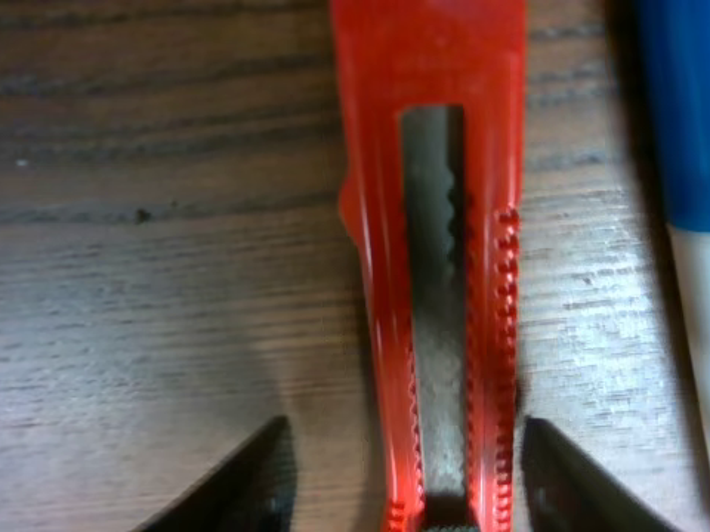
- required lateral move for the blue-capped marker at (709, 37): right
